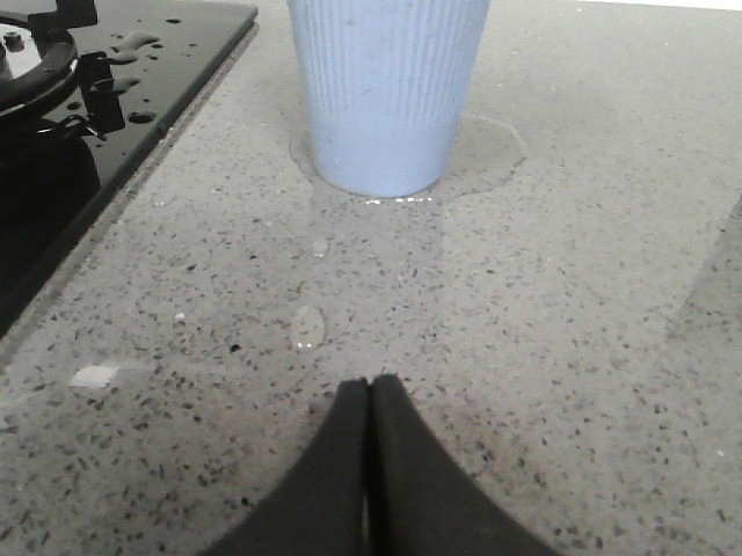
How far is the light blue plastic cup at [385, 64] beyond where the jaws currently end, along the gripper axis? Approx. 9.3 centimeters.
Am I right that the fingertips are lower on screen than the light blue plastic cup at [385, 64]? Yes.
